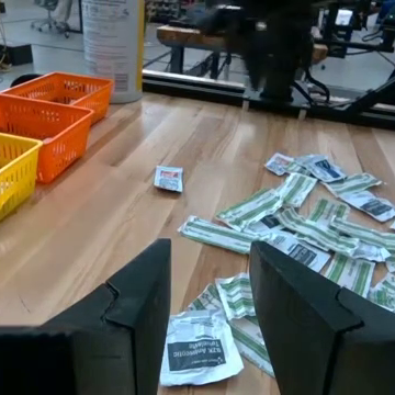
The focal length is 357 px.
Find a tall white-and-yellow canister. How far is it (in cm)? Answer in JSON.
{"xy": [111, 43], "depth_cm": 60.5}
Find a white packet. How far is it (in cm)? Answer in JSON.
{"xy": [200, 350], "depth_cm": 23.6}
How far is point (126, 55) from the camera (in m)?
0.623
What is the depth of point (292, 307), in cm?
7.5
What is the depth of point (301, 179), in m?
0.448
